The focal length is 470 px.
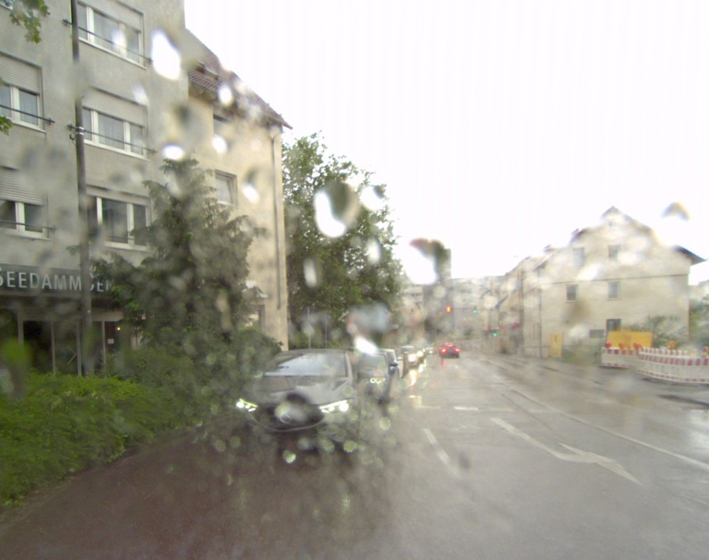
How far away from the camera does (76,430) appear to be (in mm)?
5091

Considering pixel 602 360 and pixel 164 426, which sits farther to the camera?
pixel 602 360

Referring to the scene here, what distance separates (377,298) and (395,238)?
4.99 meters

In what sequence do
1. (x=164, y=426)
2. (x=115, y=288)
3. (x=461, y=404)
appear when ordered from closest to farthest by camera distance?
(x=164, y=426) → (x=115, y=288) → (x=461, y=404)

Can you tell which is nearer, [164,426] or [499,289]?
[164,426]

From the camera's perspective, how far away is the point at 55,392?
5446 mm

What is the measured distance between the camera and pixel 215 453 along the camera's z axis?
6.78m

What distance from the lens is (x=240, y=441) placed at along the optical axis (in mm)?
6537

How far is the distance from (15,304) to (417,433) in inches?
430

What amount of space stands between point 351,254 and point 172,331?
26.0m

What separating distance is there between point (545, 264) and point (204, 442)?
3927 cm

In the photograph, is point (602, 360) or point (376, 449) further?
point (602, 360)

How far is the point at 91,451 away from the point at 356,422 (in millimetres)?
3566

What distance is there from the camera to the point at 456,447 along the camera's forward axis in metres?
7.80

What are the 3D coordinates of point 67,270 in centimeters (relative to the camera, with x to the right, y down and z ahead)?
(-715, -35, 1066)

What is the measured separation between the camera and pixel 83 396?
19.3 ft

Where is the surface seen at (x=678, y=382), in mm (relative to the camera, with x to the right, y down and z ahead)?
(11523, 3933, 19792)

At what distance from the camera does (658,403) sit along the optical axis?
14.6 meters

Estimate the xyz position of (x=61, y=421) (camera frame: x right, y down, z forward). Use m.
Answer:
(-3.56, 1.67, 4.94)

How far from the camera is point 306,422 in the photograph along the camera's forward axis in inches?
245

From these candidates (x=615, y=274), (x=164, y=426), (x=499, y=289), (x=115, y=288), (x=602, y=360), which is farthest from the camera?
(x=499, y=289)

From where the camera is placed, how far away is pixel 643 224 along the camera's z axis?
41980 millimetres

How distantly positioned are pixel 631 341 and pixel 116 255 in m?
26.5
